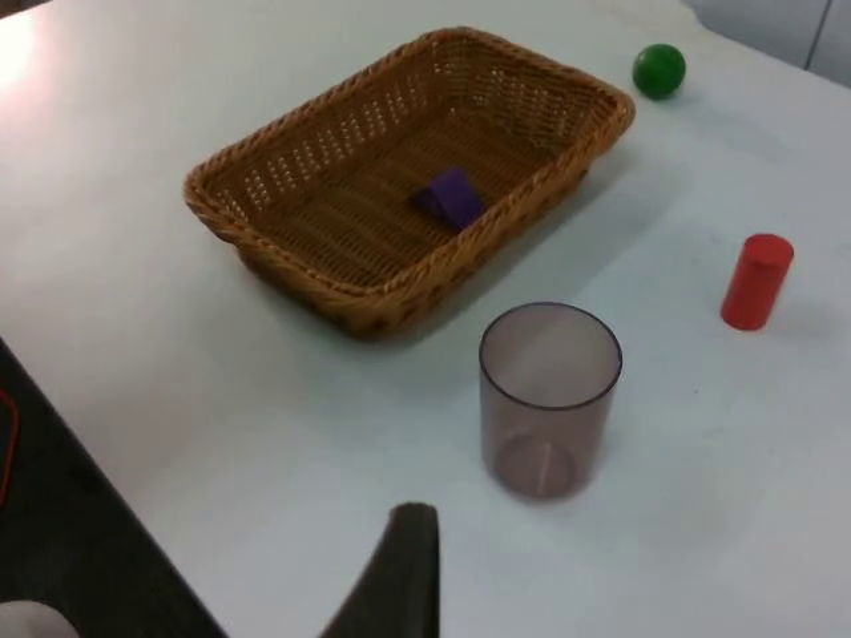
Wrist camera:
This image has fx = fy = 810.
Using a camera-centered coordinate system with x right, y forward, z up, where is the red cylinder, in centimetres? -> (20.2, 48.2, 5.1)
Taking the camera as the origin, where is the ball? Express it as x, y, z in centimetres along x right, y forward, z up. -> (19.8, 68.6, 23.2)
